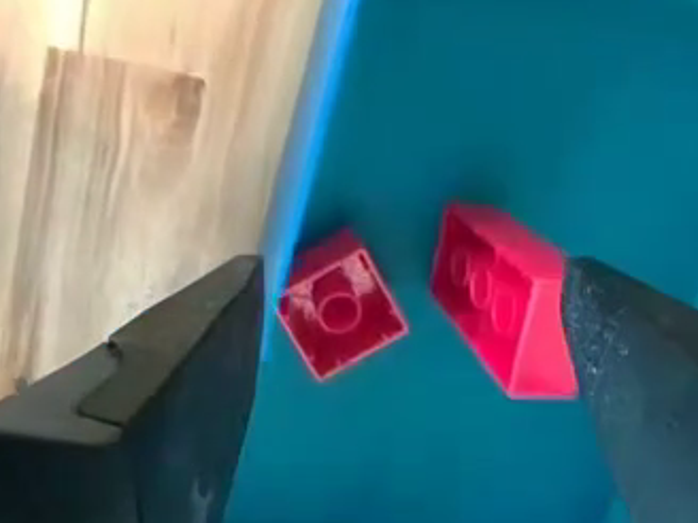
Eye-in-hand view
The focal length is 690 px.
### In the picture, do the jaws of the gripper sit to the left or to the right of the smooth blue tray at x=609, y=66?
A: right
B: left
B

### Would a leftward move of the gripper carry it toward the red block at x=496, y=264?
A: No
B: Yes
A

### Is advancing the gripper 200 mm too little to take its fingertips up to the red block at x=496, y=264?
A: No
B: Yes
A

